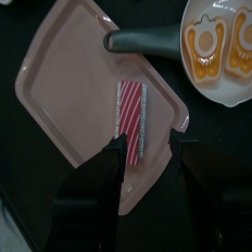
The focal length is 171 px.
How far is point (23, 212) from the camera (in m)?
0.275
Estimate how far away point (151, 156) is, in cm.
24.1
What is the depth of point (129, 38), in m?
0.194
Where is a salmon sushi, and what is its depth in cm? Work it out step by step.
Location: (133, 108)
Edges: (117, 122), (145, 123)
Size in pixels = √((145 - 117)² + (123 - 122)²) = 28 px
Real size ≈ 3.6 cm
Depth = focal length × real size / size in pixels = 171 × 3.6 / 28 = 22.0 cm
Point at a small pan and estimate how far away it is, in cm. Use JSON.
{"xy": [228, 40], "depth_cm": 19.5}
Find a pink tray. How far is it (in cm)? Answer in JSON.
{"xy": [65, 84], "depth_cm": 24.8}
